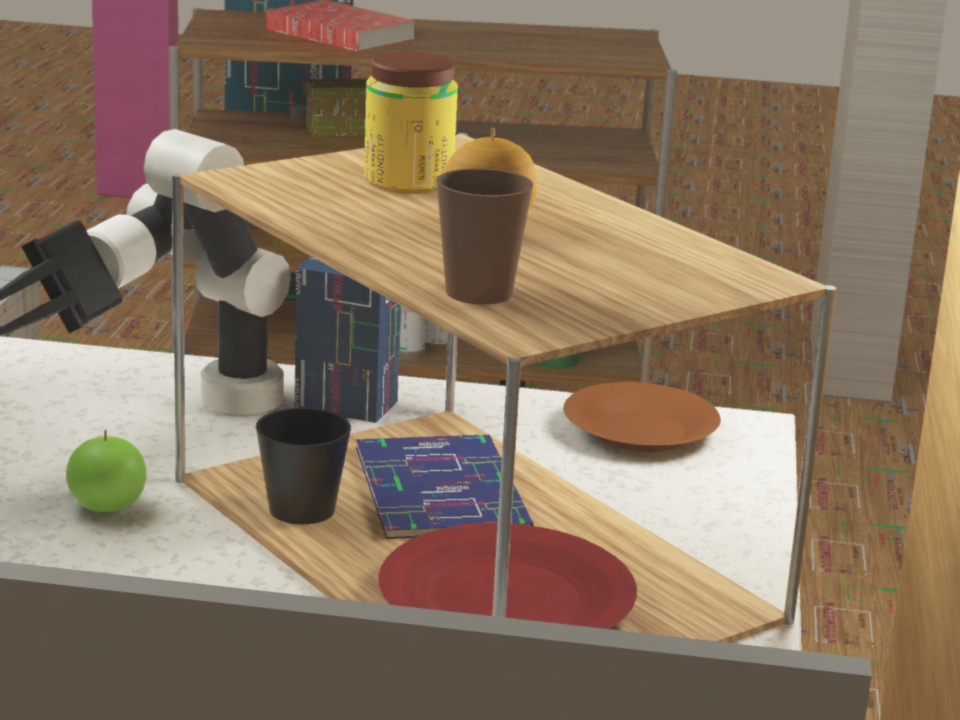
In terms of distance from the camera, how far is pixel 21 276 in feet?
5.70

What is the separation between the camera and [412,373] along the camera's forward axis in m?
3.30

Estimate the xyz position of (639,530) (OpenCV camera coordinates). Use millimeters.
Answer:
(142, 152, 1733)

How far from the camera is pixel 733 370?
12.712 feet

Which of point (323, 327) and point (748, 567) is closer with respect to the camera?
point (748, 567)

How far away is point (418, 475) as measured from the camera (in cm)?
179.6

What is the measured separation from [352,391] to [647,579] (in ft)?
1.39

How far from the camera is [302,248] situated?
1.53 metres

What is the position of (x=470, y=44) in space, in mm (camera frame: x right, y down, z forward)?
(-16, -521, 3209)

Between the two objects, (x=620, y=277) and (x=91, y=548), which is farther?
(x=91, y=548)

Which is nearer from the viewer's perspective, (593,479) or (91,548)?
(91,548)

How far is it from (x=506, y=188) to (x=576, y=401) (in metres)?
0.56

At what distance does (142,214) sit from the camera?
187.0 centimetres

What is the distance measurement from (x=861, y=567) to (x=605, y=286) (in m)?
1.76

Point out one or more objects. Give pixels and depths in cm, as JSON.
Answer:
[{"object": "book", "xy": [435, 483], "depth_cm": 178.2}, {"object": "cup", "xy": [482, 232], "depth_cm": 139.5}]

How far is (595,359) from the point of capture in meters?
3.37

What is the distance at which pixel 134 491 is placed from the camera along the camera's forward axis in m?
1.71

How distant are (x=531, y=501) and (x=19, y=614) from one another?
0.69m
